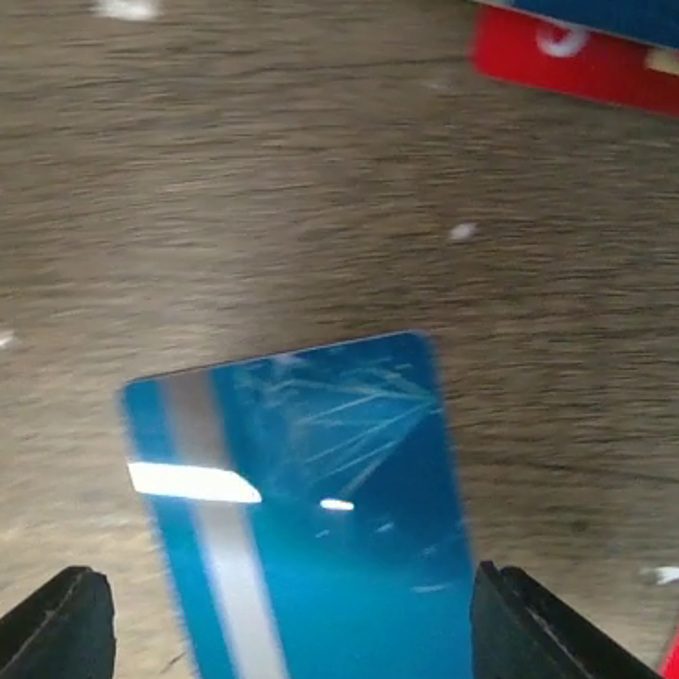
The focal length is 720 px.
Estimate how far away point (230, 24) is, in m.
0.108
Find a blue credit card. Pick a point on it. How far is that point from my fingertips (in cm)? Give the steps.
Where the fingertips would meet: pixel (291, 612), depth ≈ 9.5 cm
Blue credit card: pixel (293, 473), depth ≈ 12.1 cm
Forward = object depth − fingertip depth = 12.1 − 9.5 = 2.6 cm
Right of the fingertips ≈ 0.1 cm
Down from the fingertips ≈ -1.4 cm
Total distance = √(forward² + right² + down²) = √(2.6² + 0.1² + (-1.4)²) = 3.0 cm
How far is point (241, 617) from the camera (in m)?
0.130
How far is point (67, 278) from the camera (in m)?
0.123
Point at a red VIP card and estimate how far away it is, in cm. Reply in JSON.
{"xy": [530, 50], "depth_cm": 9.9}
